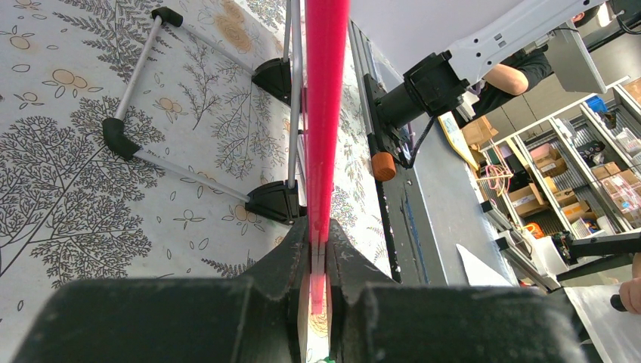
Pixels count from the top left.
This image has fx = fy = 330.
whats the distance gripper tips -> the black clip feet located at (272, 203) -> 4.0 inches
